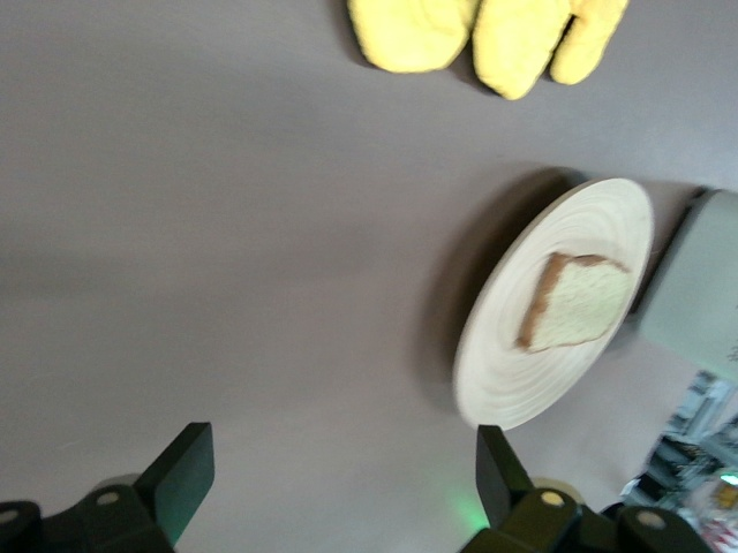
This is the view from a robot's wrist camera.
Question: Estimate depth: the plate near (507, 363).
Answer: Roughly 0.488 meters.

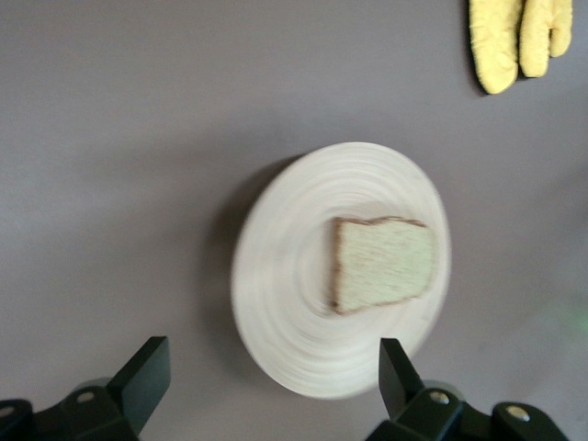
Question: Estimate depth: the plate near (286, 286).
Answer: Roughly 0.403 meters.

